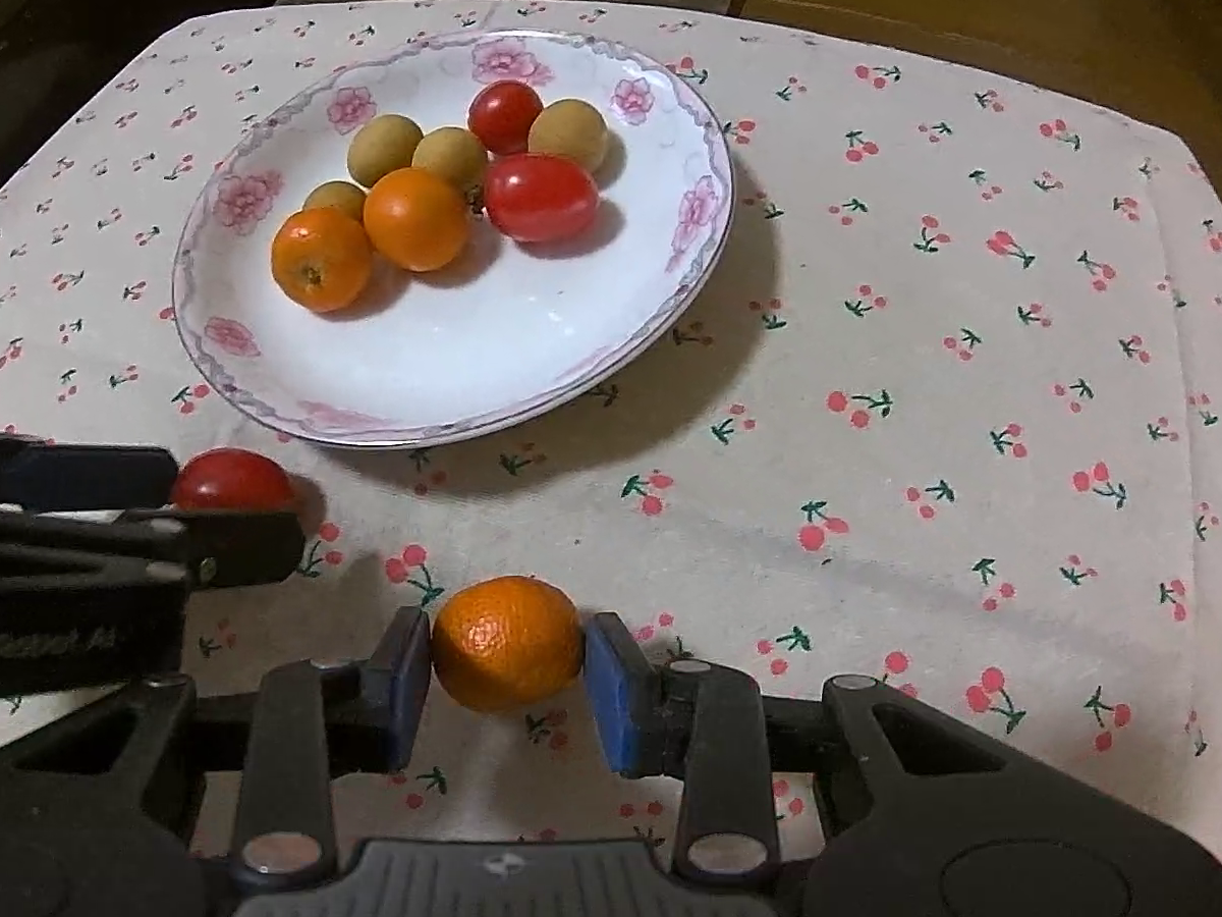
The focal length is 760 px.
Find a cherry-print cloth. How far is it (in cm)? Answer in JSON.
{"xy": [945, 440], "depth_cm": 19.1}
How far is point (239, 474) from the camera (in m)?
0.206
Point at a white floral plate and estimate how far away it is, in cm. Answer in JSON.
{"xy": [487, 344], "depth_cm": 23.1}
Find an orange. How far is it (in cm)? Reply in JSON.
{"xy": [504, 643], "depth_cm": 13.6}
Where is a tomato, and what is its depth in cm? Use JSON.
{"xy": [504, 109], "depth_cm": 24.9}
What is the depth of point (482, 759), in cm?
18.2
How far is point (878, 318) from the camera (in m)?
0.214
